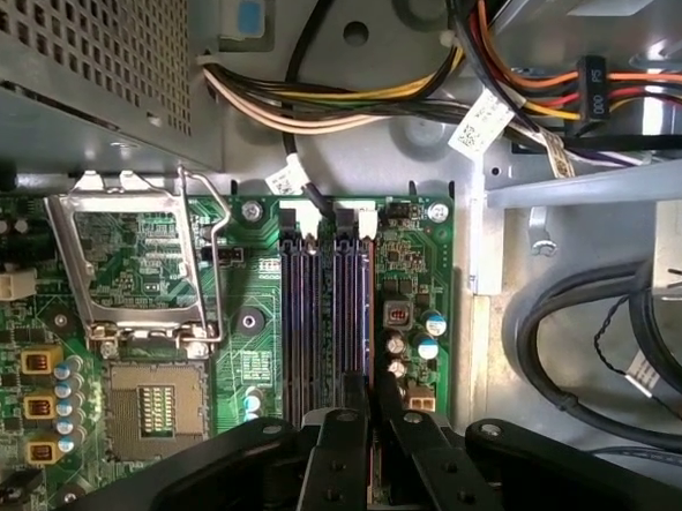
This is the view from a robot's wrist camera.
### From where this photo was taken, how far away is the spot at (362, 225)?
Approximately 0.162 meters.

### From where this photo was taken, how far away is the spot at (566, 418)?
Approximately 0.200 meters.

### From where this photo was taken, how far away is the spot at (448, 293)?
Approximately 0.182 meters.

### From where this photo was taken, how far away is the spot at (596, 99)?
Approximately 0.151 meters.

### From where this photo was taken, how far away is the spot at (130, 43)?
Approximately 0.101 meters.

